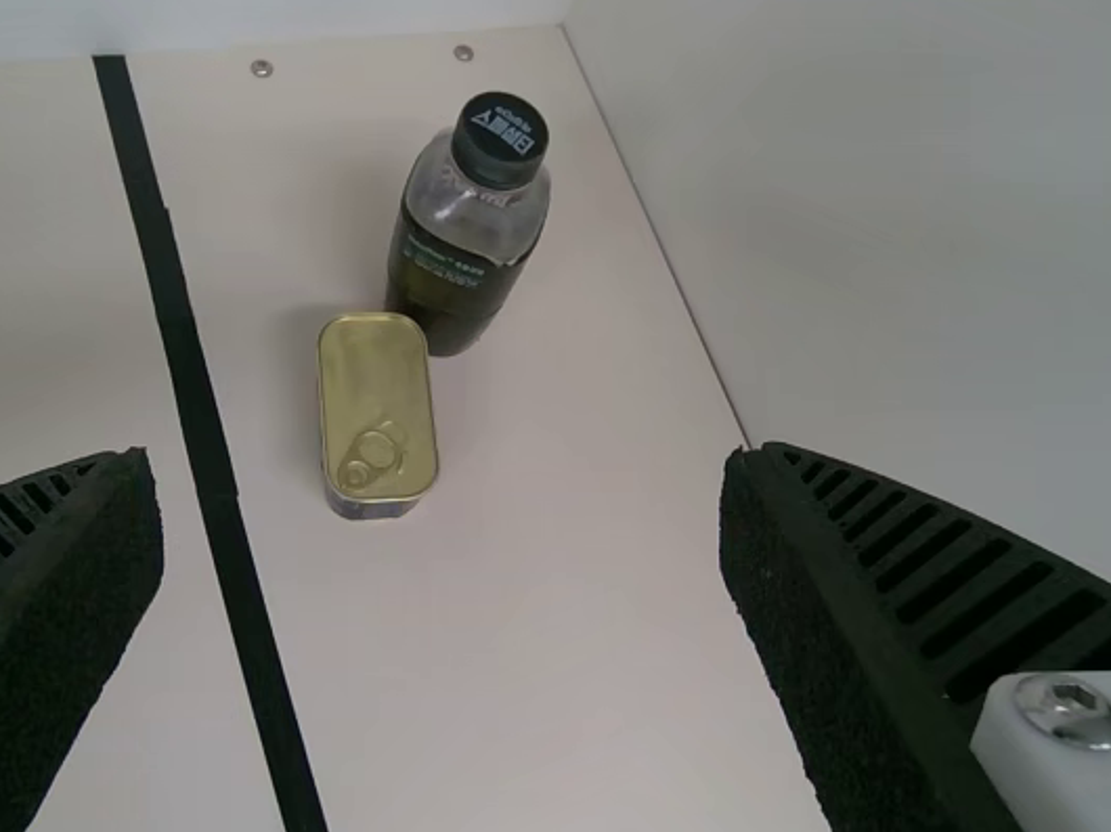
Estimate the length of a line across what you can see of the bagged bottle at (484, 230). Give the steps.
True size ≈ 6.3 cm
Edges: (406, 191), (529, 253)
Size in pixels = √((529 - 406)² + (253 - 191)²) = 138 px
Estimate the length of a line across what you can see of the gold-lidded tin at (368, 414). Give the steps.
True size ≈ 5.5 cm
Edges: (320, 418), (431, 411)
Size in pixels = √((431 - 320)² + (418 - 411)²) = 111 px
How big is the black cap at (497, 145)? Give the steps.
True size ≈ 4.2 cm
Edges: (483, 185), (516, 97)
Size in pixels = √((516 - 483)² + (185 - 97)²) = 94 px
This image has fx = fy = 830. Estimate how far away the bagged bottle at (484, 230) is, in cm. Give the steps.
Distance = focal length × true size / size in pixels = 830 × 6.3 / 138 = 37.9 cm
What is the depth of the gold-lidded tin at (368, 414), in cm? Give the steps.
Distance = focal length × true size / size in pixels = 830 × 5.5 / 111 = 41.1 cm
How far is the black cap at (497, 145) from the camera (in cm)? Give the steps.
Distance = focal length × true size / size in pixels = 830 × 4.2 / 94 = 37.1 cm
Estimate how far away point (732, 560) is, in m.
0.113
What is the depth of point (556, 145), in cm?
56.9
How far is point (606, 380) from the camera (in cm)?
50.8
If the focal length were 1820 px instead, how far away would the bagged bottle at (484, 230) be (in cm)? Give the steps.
Distance = focal length × true size / size in pixels = 1820 × 6.3 / 138 = 83.1 cm
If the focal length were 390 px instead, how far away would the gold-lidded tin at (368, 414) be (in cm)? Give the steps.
Distance = focal length × true size / size in pixels = 390 × 5.5 / 111 = 19.3 cm
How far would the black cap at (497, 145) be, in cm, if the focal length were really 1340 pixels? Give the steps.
Distance = focal length × true size / size in pixels = 1340 × 4.2 / 94 = 59.9 cm
